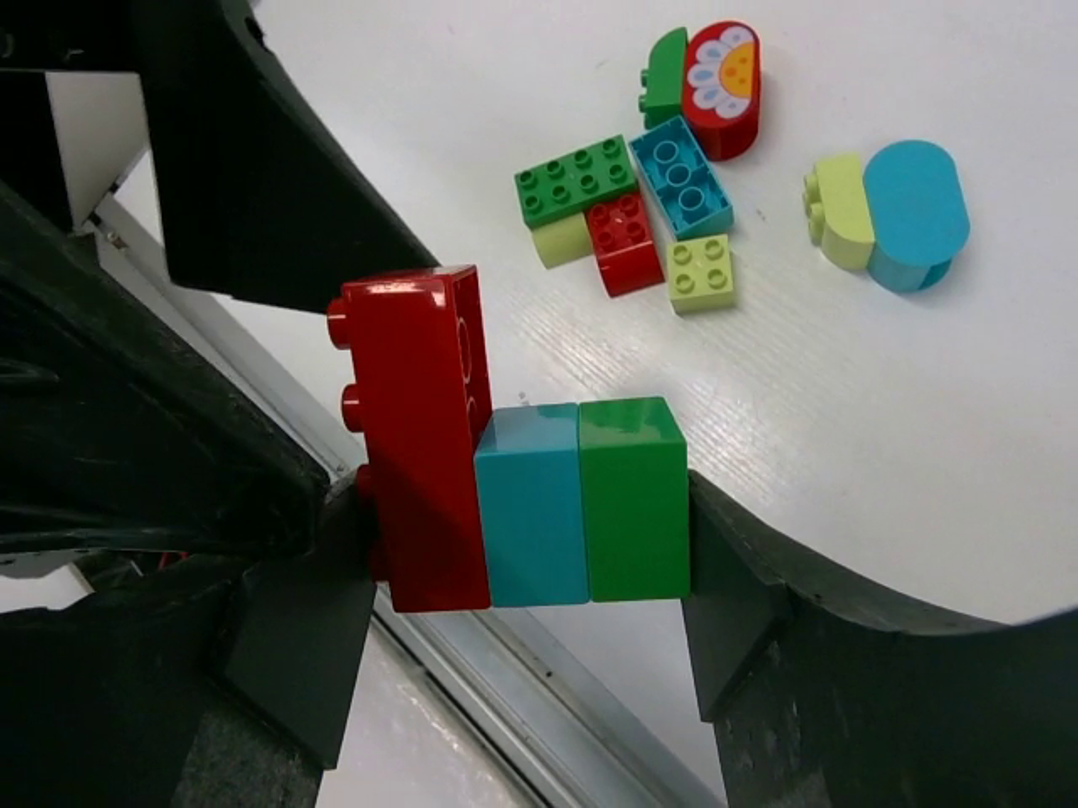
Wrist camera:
### After turning this image a quarter turn counterclockwise, is the dark green brick at (x=634, y=455) above or below the red lego at (x=410, y=327)?
above

### Suppose the frame were flipped horizontally; would the red lego at (x=410, y=327) then be rightward of the dark green brick at (x=634, y=455)?
yes

